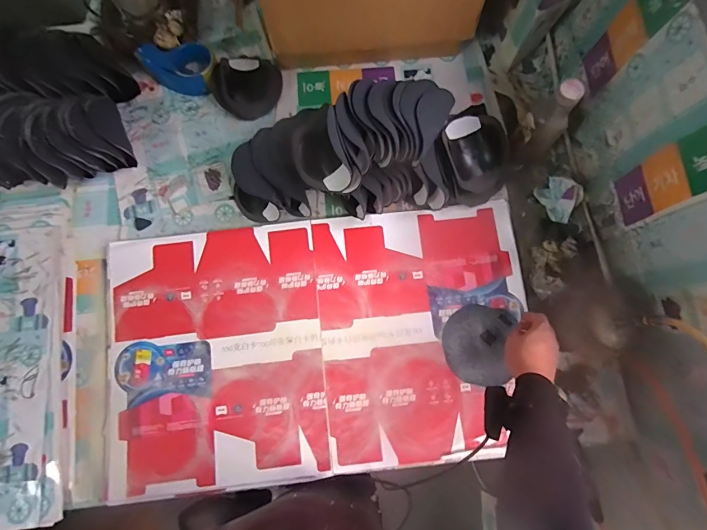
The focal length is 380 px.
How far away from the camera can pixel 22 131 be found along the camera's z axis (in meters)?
0.727

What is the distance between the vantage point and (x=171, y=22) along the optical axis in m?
0.831

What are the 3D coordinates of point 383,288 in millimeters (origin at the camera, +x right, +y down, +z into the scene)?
(59, 45, 746)

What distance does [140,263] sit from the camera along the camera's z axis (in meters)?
0.744

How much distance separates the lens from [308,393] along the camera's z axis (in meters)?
0.697

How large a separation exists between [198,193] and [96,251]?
0.749 feet

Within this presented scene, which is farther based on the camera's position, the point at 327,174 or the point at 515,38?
the point at 515,38

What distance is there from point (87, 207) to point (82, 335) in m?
0.268

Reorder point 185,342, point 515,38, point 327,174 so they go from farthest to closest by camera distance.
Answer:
point 515,38, point 185,342, point 327,174

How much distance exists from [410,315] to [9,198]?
87.3 cm

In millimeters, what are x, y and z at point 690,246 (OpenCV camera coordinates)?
(501, -27, 568)

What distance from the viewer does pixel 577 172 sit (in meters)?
0.794

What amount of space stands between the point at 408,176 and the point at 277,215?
26.9 centimetres

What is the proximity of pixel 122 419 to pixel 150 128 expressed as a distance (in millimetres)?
598

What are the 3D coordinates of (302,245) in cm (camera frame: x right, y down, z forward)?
(-10.1, -3.8, 75.1)

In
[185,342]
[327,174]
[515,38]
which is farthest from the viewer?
[515,38]

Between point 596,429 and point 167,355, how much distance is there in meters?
0.800

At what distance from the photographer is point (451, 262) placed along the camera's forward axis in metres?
0.756

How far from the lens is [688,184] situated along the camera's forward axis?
1.819 ft

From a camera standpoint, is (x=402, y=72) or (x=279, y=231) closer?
(x=279, y=231)

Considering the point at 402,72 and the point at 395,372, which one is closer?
the point at 395,372

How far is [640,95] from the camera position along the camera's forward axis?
63.6 cm

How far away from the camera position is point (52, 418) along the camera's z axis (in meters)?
0.707
